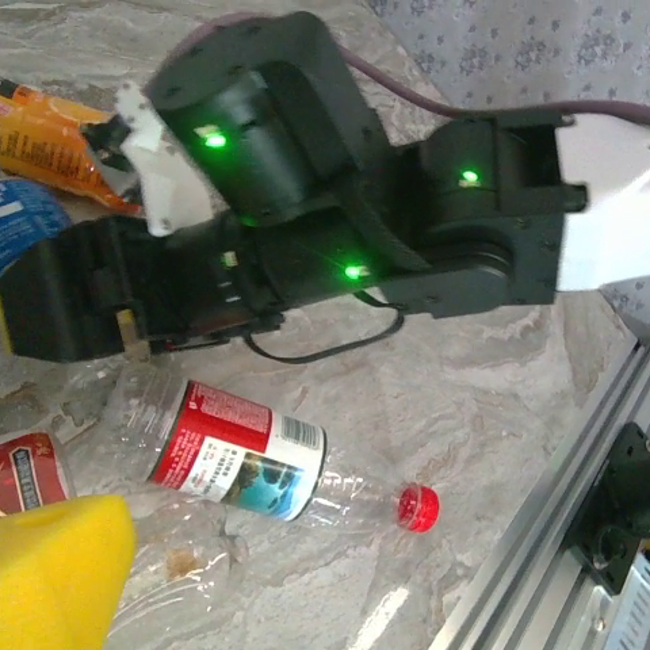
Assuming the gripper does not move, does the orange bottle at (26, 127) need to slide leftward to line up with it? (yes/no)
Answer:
no
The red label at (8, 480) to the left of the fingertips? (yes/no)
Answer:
yes
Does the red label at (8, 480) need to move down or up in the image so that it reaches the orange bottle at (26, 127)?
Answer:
up
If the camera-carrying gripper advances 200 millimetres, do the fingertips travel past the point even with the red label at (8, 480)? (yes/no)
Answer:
yes
